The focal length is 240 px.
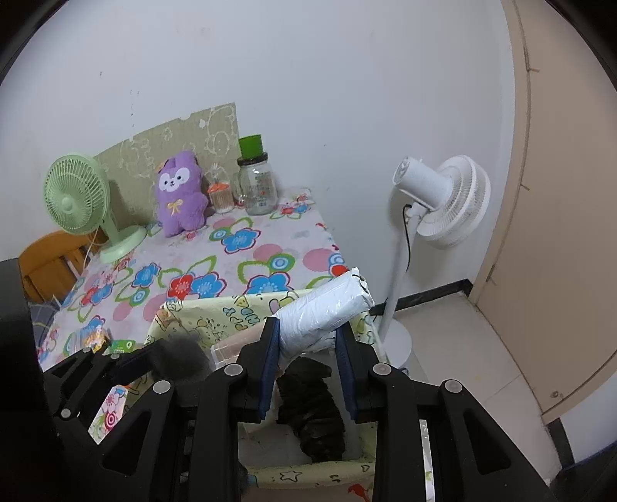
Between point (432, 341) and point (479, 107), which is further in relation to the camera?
point (432, 341)

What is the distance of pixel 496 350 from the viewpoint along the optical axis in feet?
2.849

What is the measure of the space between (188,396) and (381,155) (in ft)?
2.463

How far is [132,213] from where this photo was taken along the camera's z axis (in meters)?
0.605

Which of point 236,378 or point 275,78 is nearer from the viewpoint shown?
point 236,378

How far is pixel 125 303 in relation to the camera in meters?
0.358

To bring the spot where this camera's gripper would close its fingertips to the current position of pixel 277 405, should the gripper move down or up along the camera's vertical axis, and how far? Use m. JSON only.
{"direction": "down", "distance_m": 0.091}

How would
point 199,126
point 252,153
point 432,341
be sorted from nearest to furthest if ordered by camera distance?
point 252,153
point 199,126
point 432,341

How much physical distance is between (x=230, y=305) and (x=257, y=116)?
54.4 cm

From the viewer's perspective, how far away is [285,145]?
1.955 ft

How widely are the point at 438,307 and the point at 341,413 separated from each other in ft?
3.930

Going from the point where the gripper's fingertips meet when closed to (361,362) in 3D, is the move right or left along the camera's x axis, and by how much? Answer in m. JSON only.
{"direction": "right", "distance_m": 0.020}

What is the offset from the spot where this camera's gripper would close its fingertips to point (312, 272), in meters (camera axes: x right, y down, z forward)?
(0.008, -0.024, 0.247)

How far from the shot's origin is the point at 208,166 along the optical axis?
58.7cm

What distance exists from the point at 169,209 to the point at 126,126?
1.043ft

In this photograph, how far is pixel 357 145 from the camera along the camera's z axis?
24.62 inches

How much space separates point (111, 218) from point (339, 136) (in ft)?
2.266

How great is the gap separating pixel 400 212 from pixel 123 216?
95.6cm

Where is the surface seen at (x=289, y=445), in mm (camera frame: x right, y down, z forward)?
(-16, 167, 172)

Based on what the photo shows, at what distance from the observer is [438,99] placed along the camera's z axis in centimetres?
54.3

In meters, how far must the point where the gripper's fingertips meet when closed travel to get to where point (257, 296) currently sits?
0.088

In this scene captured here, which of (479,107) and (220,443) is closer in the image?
(220,443)

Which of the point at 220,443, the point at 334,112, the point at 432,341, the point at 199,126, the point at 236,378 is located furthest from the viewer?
the point at 432,341

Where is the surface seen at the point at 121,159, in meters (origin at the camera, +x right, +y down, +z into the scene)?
(-0.551, -0.313, 0.497)

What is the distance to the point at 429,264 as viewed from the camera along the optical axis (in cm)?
99.7

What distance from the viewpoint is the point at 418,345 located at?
101.5cm

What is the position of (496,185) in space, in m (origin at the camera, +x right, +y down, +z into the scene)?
(0.852, -0.352, 0.766)
